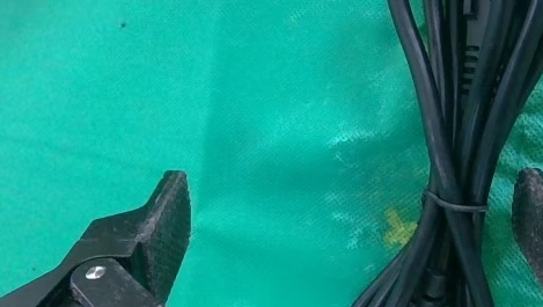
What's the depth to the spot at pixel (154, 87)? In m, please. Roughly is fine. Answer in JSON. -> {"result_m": 0.22}
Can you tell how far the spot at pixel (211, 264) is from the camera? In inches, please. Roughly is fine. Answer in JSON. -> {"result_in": 8}
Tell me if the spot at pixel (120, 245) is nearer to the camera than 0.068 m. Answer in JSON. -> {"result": false}
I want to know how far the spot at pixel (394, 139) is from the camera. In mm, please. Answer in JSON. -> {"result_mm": 174}
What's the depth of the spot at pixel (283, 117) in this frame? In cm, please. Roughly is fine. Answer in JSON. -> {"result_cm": 19}
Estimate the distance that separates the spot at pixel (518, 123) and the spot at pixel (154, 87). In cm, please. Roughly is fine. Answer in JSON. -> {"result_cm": 15}
